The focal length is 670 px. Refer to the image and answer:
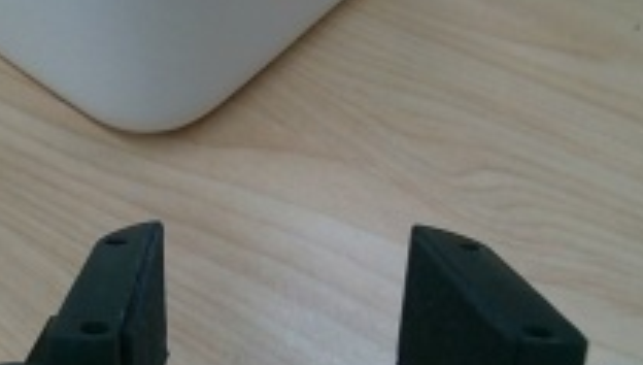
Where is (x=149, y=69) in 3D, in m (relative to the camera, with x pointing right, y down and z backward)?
(-0.052, -0.034, -0.203)

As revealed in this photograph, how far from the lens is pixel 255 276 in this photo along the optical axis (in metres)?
0.204

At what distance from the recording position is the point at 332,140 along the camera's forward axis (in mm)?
237

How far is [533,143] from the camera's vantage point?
24.3cm

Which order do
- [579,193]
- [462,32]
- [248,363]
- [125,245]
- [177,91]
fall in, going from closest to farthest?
[125,245], [248,363], [177,91], [579,193], [462,32]

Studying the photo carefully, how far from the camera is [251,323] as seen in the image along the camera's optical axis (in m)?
0.195

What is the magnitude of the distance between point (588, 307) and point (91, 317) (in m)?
0.172

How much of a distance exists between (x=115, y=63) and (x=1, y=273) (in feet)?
0.242

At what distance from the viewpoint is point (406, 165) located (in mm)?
233

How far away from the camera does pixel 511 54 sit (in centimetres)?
26.7

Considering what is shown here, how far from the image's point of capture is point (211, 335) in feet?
0.628

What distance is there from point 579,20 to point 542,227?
0.324ft

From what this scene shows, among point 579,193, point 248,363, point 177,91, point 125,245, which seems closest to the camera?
point 125,245

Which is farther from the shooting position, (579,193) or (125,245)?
(579,193)

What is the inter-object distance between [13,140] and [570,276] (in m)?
0.188

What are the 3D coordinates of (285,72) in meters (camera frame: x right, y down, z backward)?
(-0.014, -0.040, -0.252)

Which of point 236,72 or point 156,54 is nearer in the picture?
point 156,54

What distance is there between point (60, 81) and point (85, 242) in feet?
0.181

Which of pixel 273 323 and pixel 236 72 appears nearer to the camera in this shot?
pixel 273 323

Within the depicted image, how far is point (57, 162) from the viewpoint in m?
0.221

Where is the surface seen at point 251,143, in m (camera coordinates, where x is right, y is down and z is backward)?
(-0.024, -0.013, -0.233)

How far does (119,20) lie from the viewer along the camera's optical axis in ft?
0.607

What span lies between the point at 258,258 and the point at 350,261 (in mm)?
29
